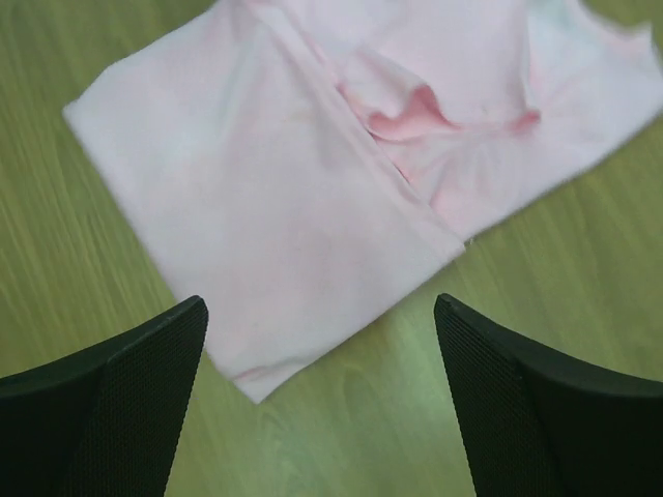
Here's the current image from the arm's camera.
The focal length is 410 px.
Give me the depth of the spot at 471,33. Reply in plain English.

From the viewpoint of this photo, the spot at 471,33 is 0.296 metres away.

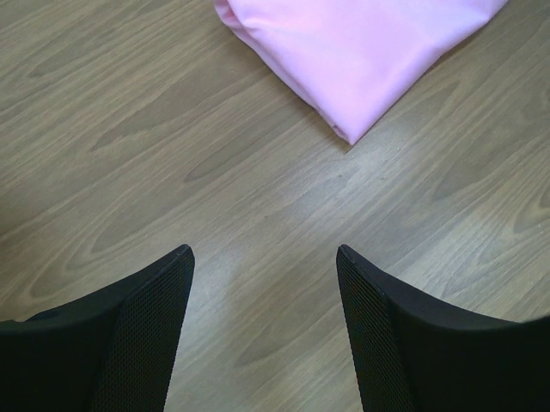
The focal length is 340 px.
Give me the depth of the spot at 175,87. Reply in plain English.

From the viewpoint of this photo, the spot at 175,87 is 0.307 metres away.

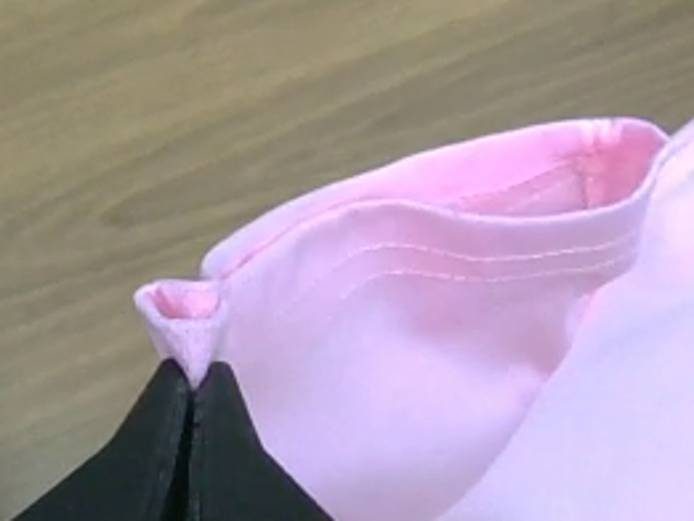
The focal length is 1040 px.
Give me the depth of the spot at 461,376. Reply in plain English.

From the viewpoint of this photo, the spot at 461,376 is 0.219 metres away.

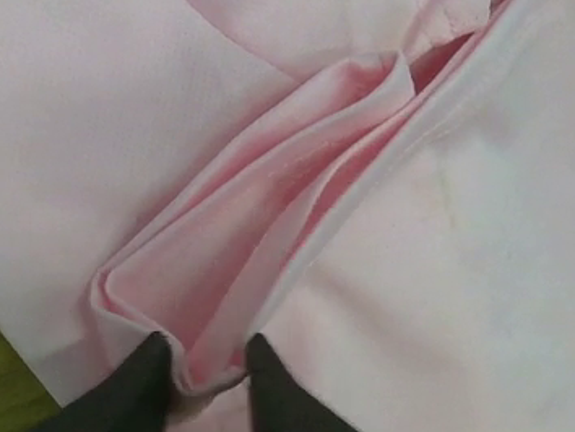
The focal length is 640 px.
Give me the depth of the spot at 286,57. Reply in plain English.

From the viewpoint of this photo, the spot at 286,57 is 0.172 metres away.

